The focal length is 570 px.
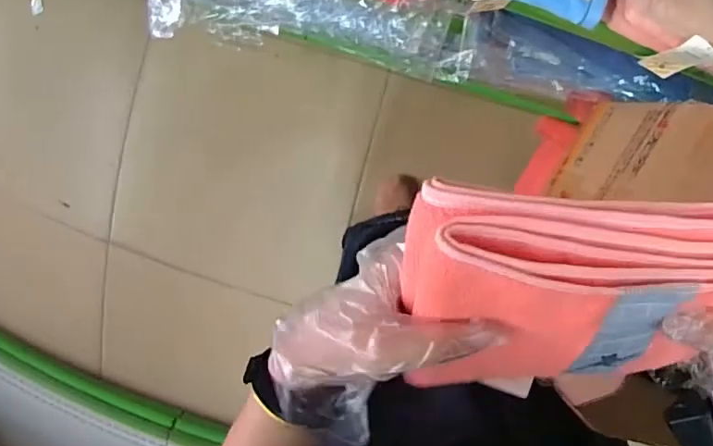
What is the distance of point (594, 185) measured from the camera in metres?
0.694

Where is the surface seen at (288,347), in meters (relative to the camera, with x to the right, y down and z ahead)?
(-0.042, 0.072, 0.328)

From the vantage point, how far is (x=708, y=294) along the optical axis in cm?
23.7

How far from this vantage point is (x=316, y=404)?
32.3 cm

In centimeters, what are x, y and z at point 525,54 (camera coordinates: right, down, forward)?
(25.0, -25.3, 80.6)

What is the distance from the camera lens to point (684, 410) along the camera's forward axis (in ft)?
1.109

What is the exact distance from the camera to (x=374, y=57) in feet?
2.891

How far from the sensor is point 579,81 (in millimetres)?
818

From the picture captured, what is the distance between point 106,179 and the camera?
4.372 ft

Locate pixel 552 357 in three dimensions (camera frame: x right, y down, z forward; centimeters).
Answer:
(10.6, 7.9, 30.5)

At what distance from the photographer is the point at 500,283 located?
24.4 cm

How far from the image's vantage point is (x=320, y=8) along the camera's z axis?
80.7 centimetres
